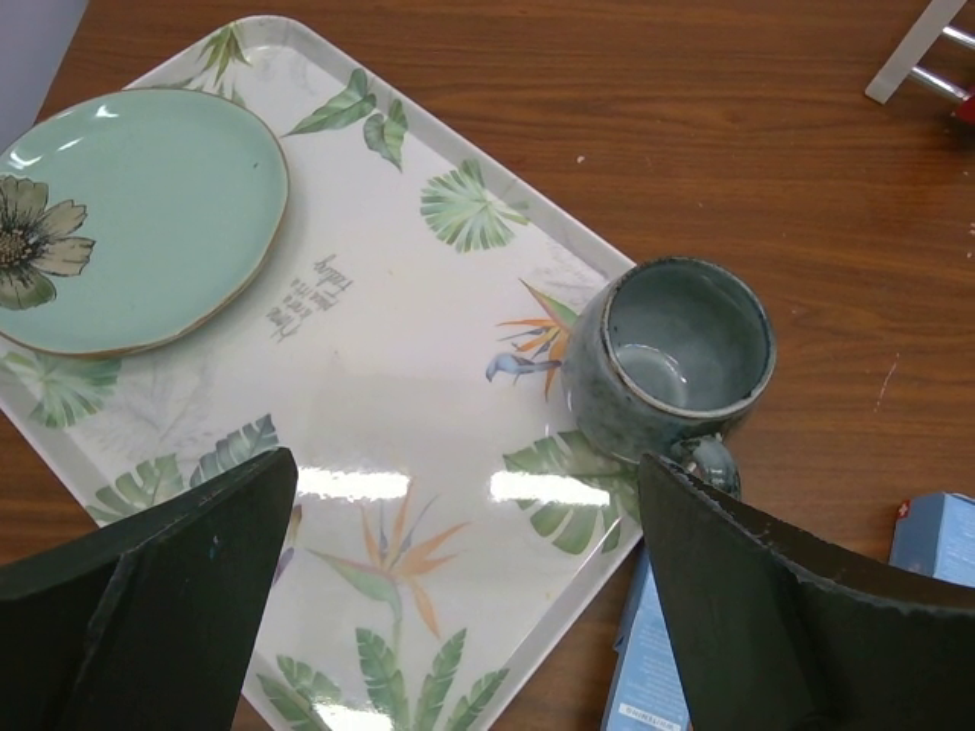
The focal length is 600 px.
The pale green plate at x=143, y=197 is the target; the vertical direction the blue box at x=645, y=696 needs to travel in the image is up.
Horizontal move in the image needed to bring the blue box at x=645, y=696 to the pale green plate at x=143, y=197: left.
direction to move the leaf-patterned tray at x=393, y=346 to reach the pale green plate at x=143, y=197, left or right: left
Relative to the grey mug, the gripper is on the left.
